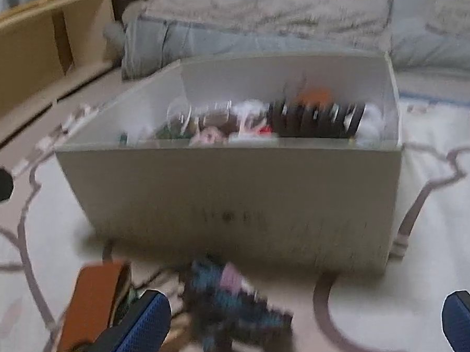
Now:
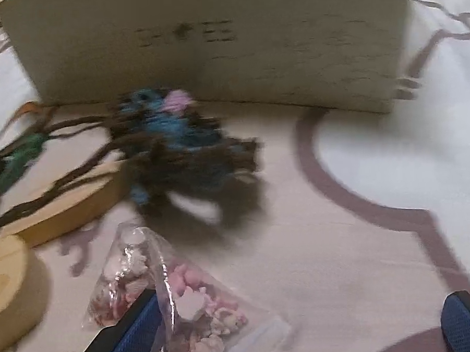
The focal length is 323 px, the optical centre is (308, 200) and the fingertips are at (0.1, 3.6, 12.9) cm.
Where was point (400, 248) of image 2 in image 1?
out of view
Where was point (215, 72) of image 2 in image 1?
[253, 243]
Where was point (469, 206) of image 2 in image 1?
[436, 346]
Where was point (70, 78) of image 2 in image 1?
[126, 226]
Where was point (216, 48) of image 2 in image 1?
[254, 230]
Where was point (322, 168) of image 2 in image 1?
[332, 324]
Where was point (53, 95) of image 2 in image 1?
[108, 233]
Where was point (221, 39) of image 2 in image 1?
[258, 225]
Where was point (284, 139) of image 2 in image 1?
[306, 301]
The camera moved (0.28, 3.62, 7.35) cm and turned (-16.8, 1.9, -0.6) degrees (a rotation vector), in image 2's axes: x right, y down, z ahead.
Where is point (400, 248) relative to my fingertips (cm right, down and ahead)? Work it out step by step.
Match in image 1: out of view, so can't triangulate
Estimated depth ≈ 12.5 cm
Right of the camera = (x − centre x) × depth / focal length = (400 − 308) × 12.5 / 323 = 3.6 cm
Down from the camera = (y − centre y) × depth / focal length = (248 − 200) × 12.5 / 323 = 1.9 cm
Offset = (right, down, depth) − fingertips = (3.6, 1.9, 12.5) − (0.1, 3.6, 12.9) = (3.5, -1.7, -0.4) cm
Would the fingertips close on that exact spot? maybe
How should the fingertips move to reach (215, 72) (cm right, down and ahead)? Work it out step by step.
Match in image 1: (253, 243)
Lens distortion: too large to triangulate
Estimated depth ≈ 17.0 cm
Right of the camera ≈ -5.3 cm
Down from the camera ≈ -7.4 cm
Offset = (right, down, depth) − fingertips = (-5.3, -7.4, 17.0) − (0.1, 3.6, 12.9) = (-5.4, -11.0, 4.1) cm
Would the fingertips close on that exact spot? no
